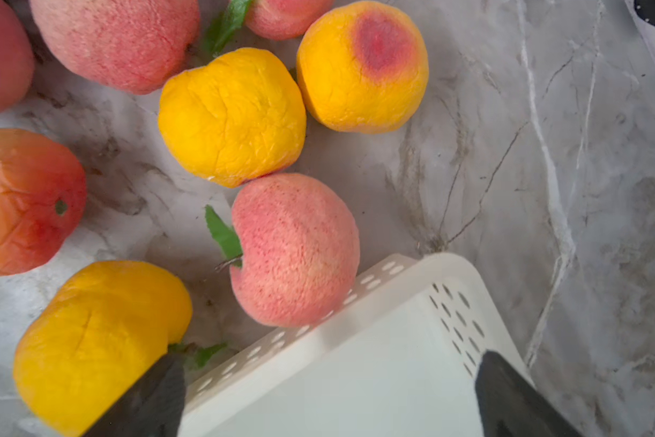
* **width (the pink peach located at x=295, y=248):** 2.3 inches
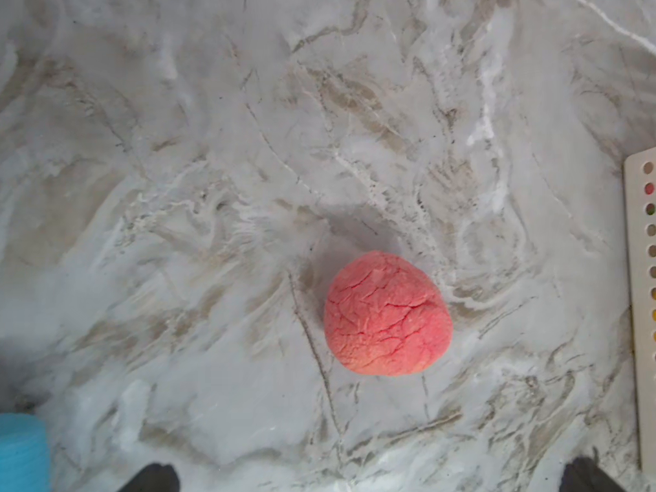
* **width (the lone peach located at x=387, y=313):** 2.3 inches
